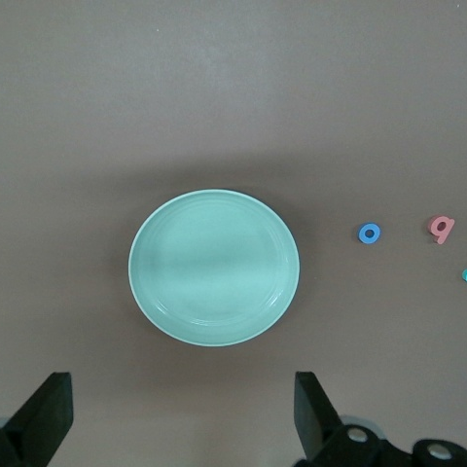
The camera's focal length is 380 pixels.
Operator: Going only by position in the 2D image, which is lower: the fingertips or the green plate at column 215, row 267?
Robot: The fingertips.
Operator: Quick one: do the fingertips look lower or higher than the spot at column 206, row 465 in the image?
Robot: Higher.
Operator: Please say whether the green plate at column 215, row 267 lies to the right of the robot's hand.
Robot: Yes
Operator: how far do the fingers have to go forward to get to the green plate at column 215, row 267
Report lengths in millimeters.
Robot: 294 millimeters forward.
